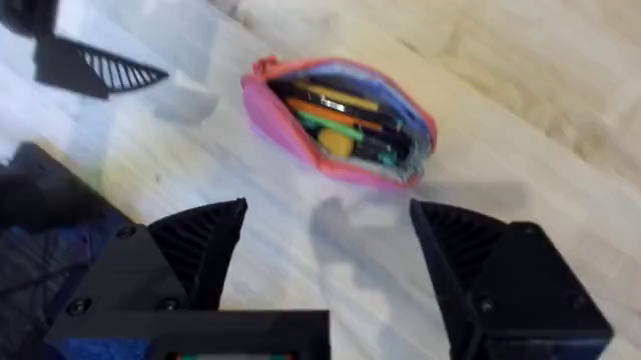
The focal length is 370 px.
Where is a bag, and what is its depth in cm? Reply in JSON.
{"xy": [299, 150], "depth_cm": 37.6}
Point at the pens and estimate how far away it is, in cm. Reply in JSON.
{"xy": [336, 114], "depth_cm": 40.3}
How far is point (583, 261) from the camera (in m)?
0.408
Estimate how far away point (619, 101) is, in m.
0.404
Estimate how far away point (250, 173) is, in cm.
46.0
